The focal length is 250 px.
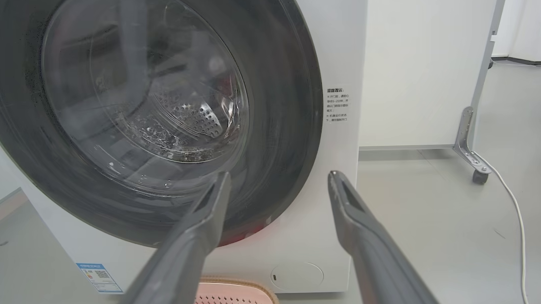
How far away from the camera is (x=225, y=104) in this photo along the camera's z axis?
1.260 feet

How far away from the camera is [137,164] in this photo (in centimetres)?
44.5

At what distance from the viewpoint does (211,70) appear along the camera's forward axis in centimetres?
35.9

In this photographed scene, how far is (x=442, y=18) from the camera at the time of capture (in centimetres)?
79.2

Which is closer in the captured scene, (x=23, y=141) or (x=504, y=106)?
(x=23, y=141)

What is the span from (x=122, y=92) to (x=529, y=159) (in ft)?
4.655

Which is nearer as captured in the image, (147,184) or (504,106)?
(147,184)

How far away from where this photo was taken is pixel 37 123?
396 millimetres

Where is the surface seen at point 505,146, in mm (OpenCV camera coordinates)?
(1090, -31, 1062)

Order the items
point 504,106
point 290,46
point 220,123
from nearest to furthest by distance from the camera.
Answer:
point 290,46 → point 220,123 → point 504,106

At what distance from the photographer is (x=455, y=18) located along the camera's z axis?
788mm

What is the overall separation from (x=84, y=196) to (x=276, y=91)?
373 mm

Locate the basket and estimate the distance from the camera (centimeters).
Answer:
[236, 299], 44.9 centimeters

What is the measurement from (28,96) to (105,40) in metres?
0.146

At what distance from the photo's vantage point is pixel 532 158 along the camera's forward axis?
3.087ft

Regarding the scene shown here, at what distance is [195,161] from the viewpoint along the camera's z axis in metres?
0.436

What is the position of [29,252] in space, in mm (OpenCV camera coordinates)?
(-810, 338, 828)

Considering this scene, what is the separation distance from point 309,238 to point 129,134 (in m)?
0.371
